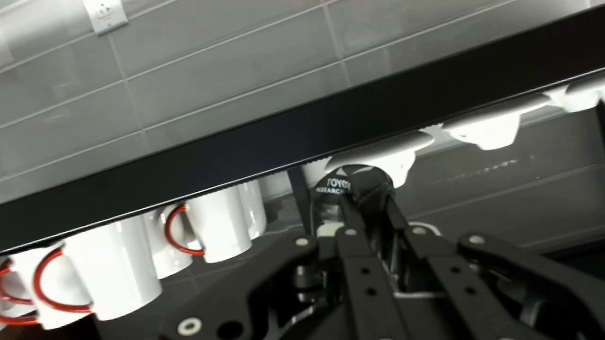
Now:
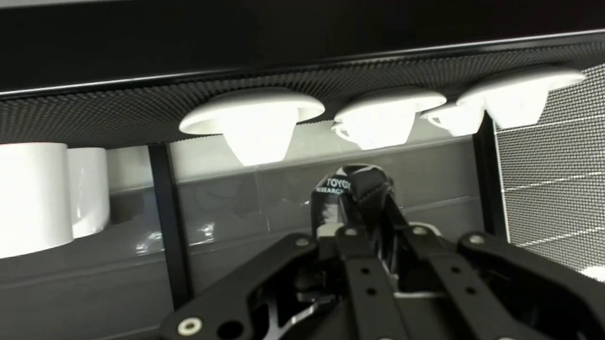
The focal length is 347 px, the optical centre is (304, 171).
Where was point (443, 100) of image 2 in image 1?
[550, 100]
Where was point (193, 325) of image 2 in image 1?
on the gripper
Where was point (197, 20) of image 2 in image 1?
[338, 110]
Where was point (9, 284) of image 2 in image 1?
[208, 271]
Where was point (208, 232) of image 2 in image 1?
hidden
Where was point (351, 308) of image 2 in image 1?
on the gripper
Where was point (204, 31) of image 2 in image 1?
[344, 117]
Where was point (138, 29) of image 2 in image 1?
[302, 125]
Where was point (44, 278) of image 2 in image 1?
[229, 266]
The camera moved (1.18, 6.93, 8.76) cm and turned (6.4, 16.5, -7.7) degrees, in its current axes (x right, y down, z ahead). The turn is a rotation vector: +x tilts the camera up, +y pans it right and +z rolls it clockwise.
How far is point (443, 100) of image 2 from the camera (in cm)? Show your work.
Match in image 1: (550, 100)
Lens distortion: small
Without the rotation = (550, 100) rotated by (-6.4, -16.5, 7.7) degrees = (424, 169)
Parallax in y = 169 - 100 = 69 px
Pixels from centre = 169 - 171 = -2 px
Depth = (focal length * move down - pixels from centre * move ahead) / parallax = (347 * 6.93 - (-2) * 8.76) / 69 = (2404.71 - (-17.52)) / 69 = 2422.23 / 69 = 35.1 cm
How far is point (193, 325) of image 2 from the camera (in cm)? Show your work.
Match in image 1: it moves with the camera, so can't triangulate
Estimated depth ≈ 8.3 cm
